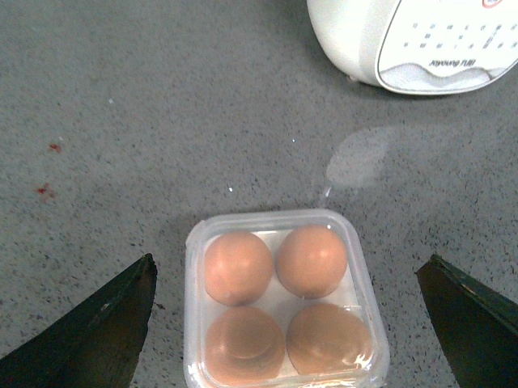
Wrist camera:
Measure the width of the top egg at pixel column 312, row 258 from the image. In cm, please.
The top egg at pixel column 312, row 258: about 3.8 centimeters.
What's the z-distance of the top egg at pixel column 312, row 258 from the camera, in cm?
Estimated at 17.4 centimeters.
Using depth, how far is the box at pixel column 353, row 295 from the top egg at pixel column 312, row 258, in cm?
About 2.9 centimeters.
